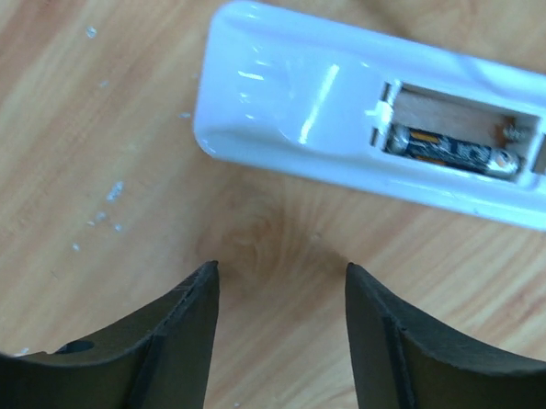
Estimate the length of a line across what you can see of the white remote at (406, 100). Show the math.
True size ~ 4.8 cm
Endpoints: (385, 194), (419, 43)
Apparent size = sqrt((419 - 385)**2 + (194 - 43)**2) = 155 px
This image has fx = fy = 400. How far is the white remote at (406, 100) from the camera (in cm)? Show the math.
Depth = focal length * true size / apparent size = 400 * 4.8 / 155 = 12.4 cm
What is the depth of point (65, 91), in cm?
13.6
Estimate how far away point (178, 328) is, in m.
0.086
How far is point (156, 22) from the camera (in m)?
0.132
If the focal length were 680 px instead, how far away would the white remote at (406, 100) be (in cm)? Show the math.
Depth = focal length * true size / apparent size = 680 * 4.8 / 155 = 21.1 cm
